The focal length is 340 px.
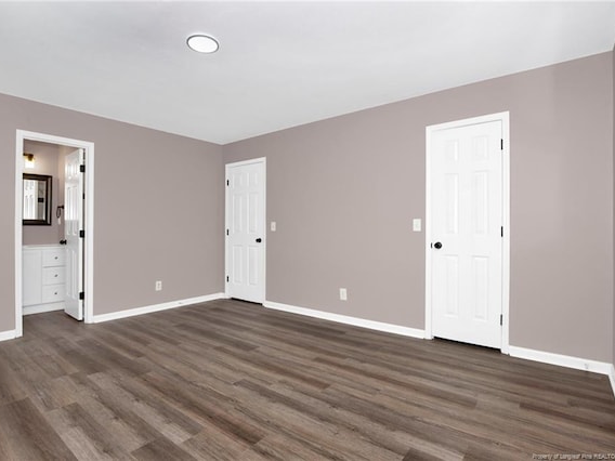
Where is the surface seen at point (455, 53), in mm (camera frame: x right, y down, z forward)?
(1159, -1391, 2690)

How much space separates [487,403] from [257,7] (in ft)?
9.64

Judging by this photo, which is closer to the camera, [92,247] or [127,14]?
[127,14]

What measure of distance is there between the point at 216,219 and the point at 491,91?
412 cm

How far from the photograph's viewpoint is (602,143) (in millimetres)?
2685

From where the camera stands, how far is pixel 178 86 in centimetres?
329

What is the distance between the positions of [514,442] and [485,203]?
201 cm

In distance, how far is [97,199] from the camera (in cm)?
417

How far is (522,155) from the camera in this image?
9.84ft

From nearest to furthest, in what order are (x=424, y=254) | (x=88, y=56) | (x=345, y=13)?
1. (x=345, y=13)
2. (x=88, y=56)
3. (x=424, y=254)

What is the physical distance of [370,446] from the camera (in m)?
1.80

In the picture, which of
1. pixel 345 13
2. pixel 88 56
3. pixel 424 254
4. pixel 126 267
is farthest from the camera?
pixel 126 267

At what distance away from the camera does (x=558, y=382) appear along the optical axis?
254 centimetres

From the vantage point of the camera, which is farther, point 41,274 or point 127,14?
point 41,274

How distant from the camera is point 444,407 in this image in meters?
2.20

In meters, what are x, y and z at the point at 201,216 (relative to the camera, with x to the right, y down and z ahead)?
(-1.66, -0.21, 5.32)

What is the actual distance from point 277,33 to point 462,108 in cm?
195

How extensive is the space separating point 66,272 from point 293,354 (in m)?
3.49

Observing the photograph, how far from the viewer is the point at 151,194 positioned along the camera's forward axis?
4675 mm

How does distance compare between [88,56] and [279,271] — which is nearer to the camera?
[88,56]

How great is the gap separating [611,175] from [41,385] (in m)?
4.55

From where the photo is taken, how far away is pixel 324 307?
433 centimetres

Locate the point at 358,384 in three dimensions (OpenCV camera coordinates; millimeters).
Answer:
(377, 1136, 2509)
